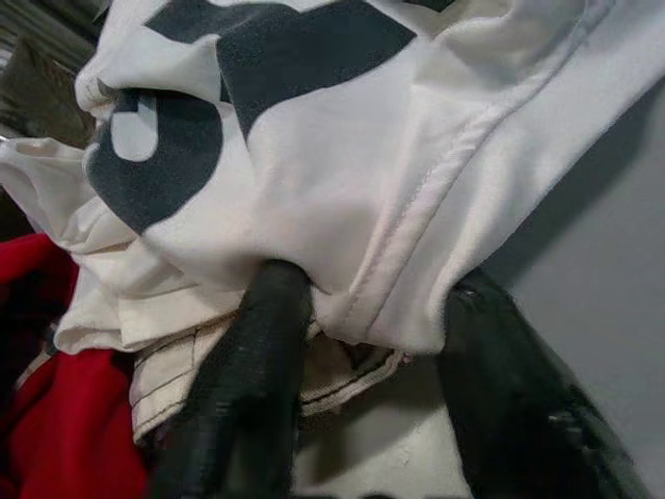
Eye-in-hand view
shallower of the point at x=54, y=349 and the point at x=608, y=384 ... The point at x=608, y=384
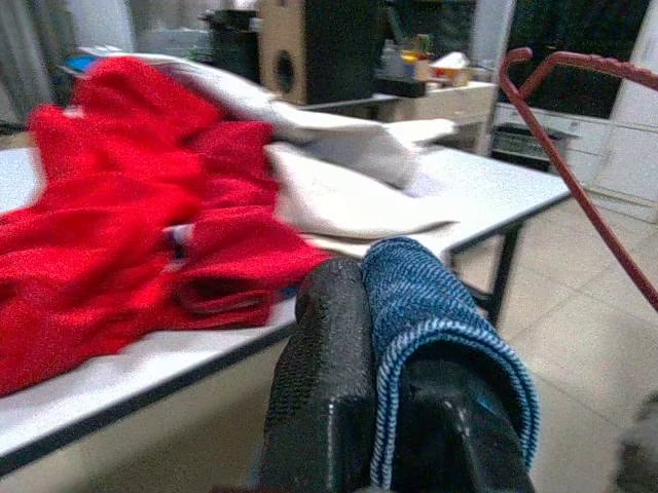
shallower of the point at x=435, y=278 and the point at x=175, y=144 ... The point at x=435, y=278
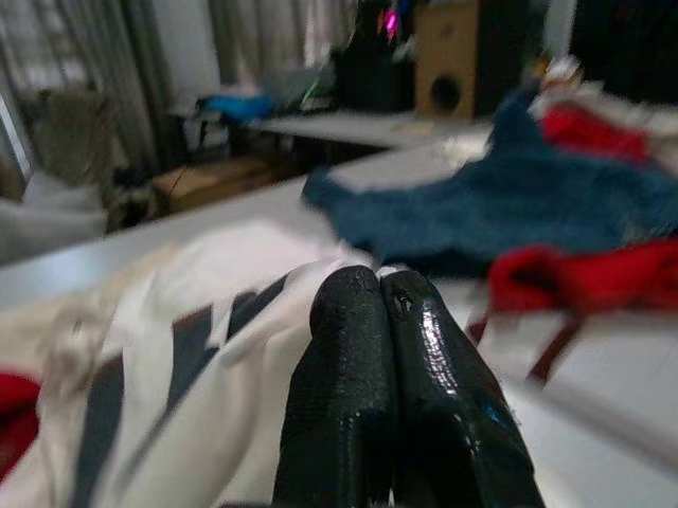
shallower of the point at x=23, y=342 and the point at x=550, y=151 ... The point at x=23, y=342
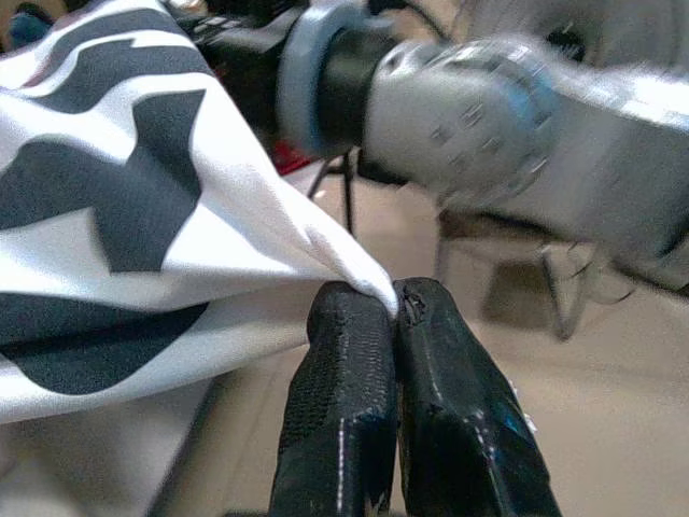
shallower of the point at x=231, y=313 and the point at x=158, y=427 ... The point at x=231, y=313
